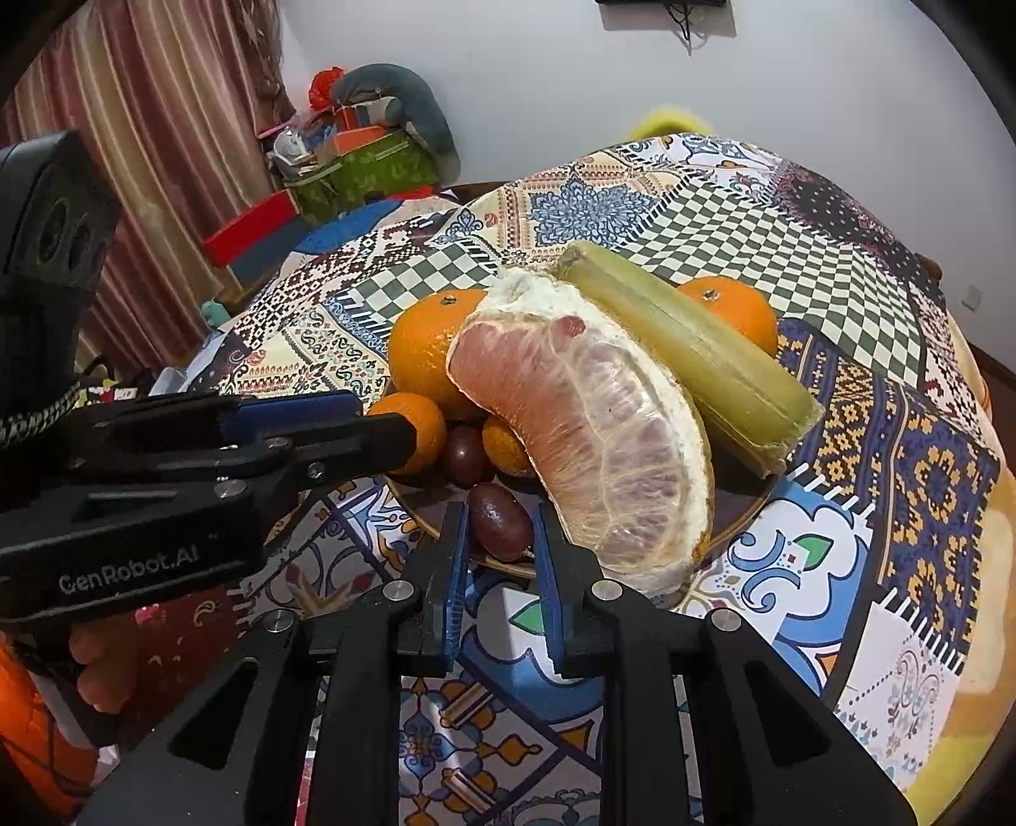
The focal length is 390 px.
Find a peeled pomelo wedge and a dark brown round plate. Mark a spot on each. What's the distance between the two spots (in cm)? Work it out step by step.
Peeled pomelo wedge: at (611, 434), depth ≈ 10.4 cm
Dark brown round plate: at (742, 494), depth ≈ 11.6 cm
Gap across the image ≈ 5.9 cm
Depth gap = 11.6 - 10.4 = 1.2 cm
Distance = √(gap across the image² + depth gap²) = √(5.9² + 1.2²) = 6.0 cm
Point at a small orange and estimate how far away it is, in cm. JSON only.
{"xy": [735, 302], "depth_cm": 13.7}
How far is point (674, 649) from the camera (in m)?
0.061
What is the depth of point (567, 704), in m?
0.098
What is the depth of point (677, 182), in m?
0.320
